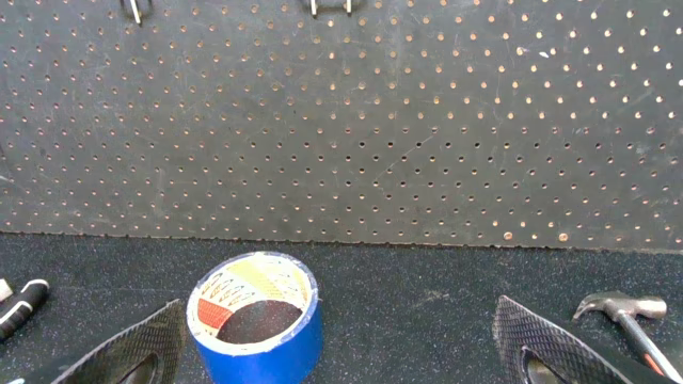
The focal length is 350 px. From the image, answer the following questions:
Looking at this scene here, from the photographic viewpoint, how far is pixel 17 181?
0.374m

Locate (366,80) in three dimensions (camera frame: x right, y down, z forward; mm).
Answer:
(23, -98, 297)

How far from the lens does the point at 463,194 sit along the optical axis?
32.6 centimetres

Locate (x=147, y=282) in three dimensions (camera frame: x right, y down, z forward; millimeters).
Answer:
(-180, 81, 325)

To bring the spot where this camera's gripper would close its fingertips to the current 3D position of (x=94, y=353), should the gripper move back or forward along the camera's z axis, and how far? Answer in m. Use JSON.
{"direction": "back", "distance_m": 0.033}

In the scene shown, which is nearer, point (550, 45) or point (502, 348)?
point (502, 348)

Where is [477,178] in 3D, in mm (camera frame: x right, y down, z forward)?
(126, -15, 318)

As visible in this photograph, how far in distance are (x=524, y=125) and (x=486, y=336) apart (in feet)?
0.578

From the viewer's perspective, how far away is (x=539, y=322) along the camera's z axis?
0.080m

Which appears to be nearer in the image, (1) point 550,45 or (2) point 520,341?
(2) point 520,341

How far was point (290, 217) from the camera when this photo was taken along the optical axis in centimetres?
35.5

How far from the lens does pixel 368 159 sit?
0.323 m

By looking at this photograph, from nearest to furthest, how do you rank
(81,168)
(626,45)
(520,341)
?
(520,341) → (626,45) → (81,168)

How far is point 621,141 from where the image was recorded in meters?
0.293

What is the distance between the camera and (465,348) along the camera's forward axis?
0.253m

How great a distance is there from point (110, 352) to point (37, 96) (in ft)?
1.268

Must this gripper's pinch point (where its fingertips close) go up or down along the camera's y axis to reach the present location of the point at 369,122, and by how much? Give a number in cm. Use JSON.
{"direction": "up", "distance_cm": 9.6}

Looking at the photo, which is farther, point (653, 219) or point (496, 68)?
point (653, 219)

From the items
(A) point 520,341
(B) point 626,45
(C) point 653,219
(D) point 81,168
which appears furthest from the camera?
(D) point 81,168

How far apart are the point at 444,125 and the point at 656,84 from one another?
0.165 metres

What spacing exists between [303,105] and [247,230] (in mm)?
146

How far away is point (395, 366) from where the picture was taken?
243 millimetres

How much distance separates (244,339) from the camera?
0.875ft

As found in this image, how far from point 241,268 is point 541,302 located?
24.3cm

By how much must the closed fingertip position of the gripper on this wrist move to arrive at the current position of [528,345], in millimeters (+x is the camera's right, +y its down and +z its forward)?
(44, 5, -18)

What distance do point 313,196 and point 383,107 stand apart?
4.28 inches

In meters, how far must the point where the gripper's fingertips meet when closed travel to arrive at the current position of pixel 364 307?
0.200
